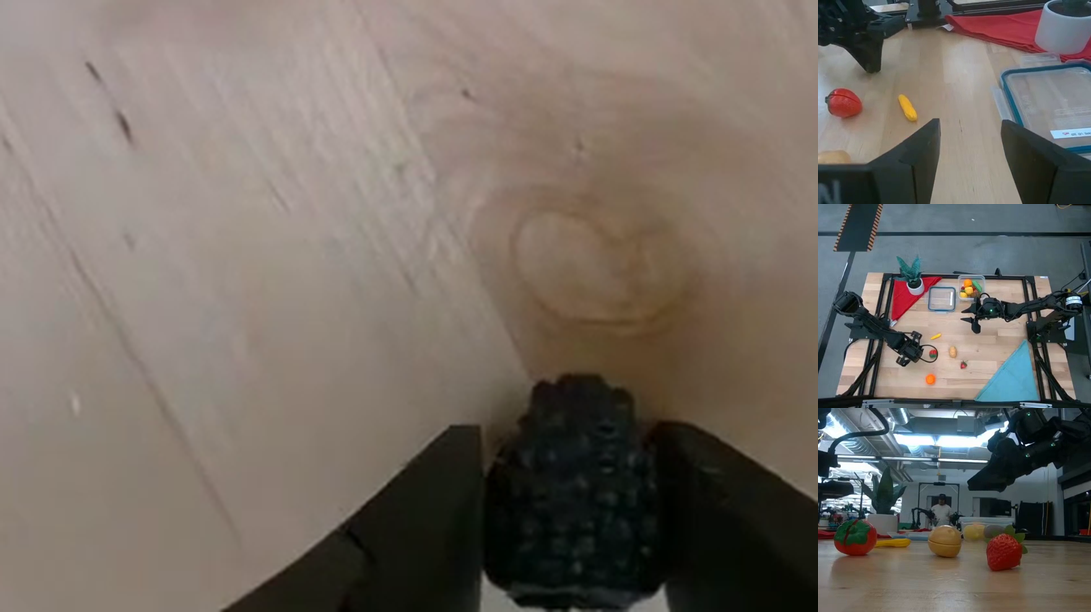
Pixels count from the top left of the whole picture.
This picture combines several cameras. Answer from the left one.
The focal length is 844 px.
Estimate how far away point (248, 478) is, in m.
0.10
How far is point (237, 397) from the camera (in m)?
0.10
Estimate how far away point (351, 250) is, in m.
0.10
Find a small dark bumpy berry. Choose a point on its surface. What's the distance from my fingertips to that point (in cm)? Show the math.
Where the fingertips would meet: pixel (576, 466), depth ≈ 11.0 cm
Small dark bumpy berry: pixel (572, 491), depth ≈ 9.0 cm
Ahead = object depth - fingertip depth = 9.0 - 11.0 = -2.0 cm
Right of the fingertips ≈ -0.2 cm
Down from the fingertips ≈ -0.1 cm
Total distance = sqrt(ahead^2 + right^2 + down^2) = sqrt((-2.0)^2 + (-0.2)^2 + (-0.1)^2) = 2.0 cm
